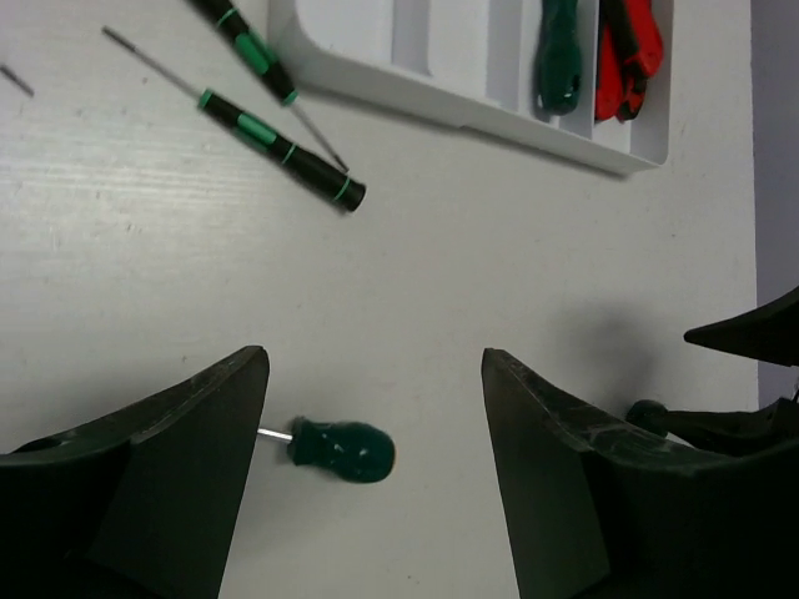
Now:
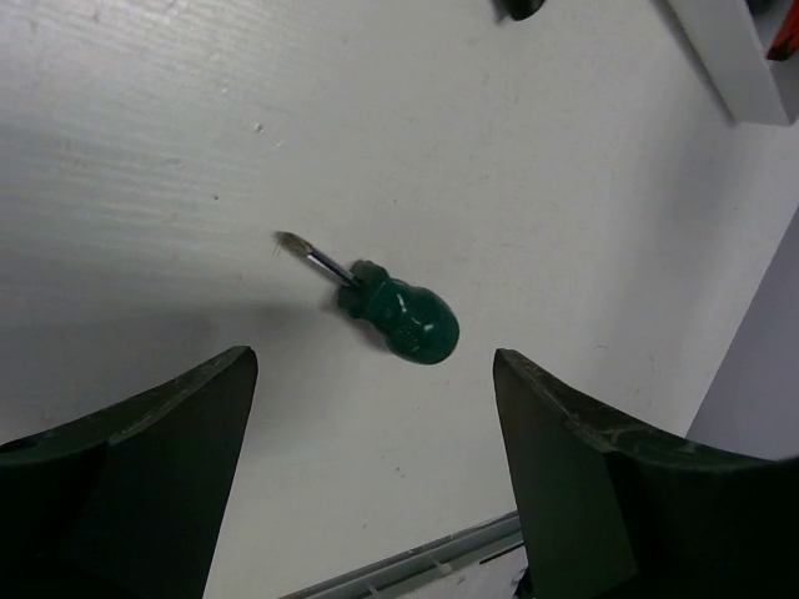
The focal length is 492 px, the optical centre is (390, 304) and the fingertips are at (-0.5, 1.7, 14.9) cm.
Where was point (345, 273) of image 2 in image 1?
[286, 434]
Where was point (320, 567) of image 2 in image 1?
out of view
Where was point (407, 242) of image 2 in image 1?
[332, 389]
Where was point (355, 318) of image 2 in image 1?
[299, 464]
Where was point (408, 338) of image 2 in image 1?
[349, 466]
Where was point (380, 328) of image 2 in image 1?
[322, 465]
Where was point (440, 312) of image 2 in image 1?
[370, 437]
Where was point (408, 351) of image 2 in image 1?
[354, 476]
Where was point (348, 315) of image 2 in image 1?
[294, 463]
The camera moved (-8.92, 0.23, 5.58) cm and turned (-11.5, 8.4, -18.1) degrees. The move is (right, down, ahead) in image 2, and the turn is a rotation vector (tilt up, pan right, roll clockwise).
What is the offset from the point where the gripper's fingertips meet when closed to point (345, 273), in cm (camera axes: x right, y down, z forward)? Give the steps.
In image 1: (286, 434)
Lens distortion: small
With the camera's turn undone = (286, 434) rotated by (11.5, -8.4, 18.1) degrees = (191, 287)
Disparity in x = 191 − 345 = -154 px
Pixels from centre = 191 − 390 = -199 px
Depth = (focal length × move right − pixels from centre × move ahead) / disparity = (492 × (-8.92) − (-199) × 5.58) / (-154) = (-4388.64 − (-1110.42)) / (-154) = -3278.22 / (-154) = 21.3 cm
Right of the camera = (x − centre x) × depth / focal length = (345 − 390) × 21.3 / 492 = -1.9 cm
Down from the camera = (y − centre y) × depth / focal length = (273 − 304) × 21.3 / 492 = -1.3 cm
Offset = (right, down, depth) − fingertips = (-1.9, -1.3, 21.3) − (-0.5, 1.7, 14.9) = (-1.4, -3.0, 6.4) cm
Would the fingertips close on that exact spot? no
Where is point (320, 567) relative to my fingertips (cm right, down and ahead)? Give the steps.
In image 1: out of view, so can't triangulate
Depth by eye ≈ 28.8 cm
Right of the camera ≈ -4.1 cm
Down from the camera ≈ 15.6 cm
Offset = (right, down, depth) − fingertips = (-4.1, 15.6, 28.8) − (-0.5, 1.7, 14.9) = (-3.6, 13.9, 13.9) cm
Would the fingertips close on that exact spot? no
